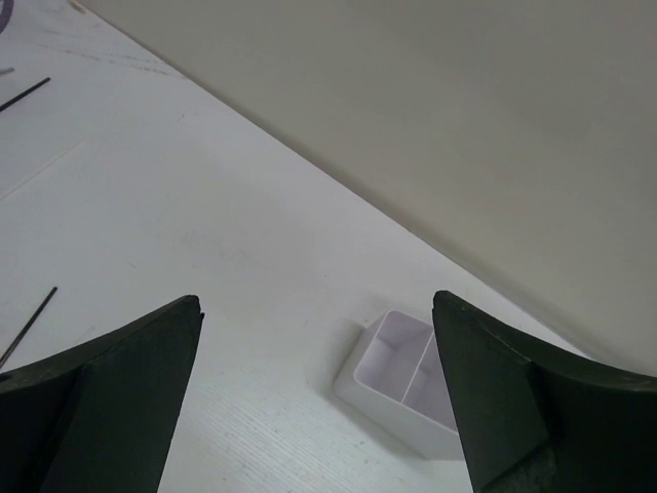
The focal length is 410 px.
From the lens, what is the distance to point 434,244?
0.605m

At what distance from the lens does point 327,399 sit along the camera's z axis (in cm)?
44.6

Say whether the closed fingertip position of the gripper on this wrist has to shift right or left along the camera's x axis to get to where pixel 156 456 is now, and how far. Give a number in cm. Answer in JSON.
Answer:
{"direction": "left", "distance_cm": 4.3}

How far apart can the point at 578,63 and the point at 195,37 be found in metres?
0.455

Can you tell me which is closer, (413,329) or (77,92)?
(413,329)

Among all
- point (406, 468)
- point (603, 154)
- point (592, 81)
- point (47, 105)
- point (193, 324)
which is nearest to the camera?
point (193, 324)

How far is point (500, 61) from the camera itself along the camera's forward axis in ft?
1.254

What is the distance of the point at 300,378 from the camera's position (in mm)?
446

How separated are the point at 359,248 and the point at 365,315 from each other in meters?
0.096

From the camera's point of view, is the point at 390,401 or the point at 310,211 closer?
the point at 390,401

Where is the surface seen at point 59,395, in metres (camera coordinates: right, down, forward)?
(-0.049, 0.026, 0.072)

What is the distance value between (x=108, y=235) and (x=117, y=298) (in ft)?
0.250

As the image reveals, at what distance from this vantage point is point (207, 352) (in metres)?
0.428

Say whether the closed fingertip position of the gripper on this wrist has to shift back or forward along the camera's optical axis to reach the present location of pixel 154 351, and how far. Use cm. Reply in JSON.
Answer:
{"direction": "back", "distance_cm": 3.9}

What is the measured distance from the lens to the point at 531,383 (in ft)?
0.250

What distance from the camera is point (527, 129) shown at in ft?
1.375

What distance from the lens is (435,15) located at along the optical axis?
0.380 meters

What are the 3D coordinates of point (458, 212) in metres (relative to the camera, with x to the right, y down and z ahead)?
(0.172, -0.050, 0.545)

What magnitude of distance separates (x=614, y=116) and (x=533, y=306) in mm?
317

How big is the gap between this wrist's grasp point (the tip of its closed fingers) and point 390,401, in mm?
265

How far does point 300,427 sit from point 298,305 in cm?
13.5

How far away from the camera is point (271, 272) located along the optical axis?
0.494 m

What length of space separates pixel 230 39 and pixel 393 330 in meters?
0.414

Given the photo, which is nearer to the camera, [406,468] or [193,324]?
[193,324]

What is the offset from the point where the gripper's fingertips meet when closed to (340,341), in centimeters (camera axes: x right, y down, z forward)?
(1.7, 9.0, 33.3)

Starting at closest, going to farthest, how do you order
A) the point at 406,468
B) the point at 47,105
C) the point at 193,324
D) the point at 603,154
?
the point at 193,324 → the point at 603,154 → the point at 406,468 → the point at 47,105

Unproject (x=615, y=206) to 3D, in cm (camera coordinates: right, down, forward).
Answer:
(30.8, -4.6, 43.4)
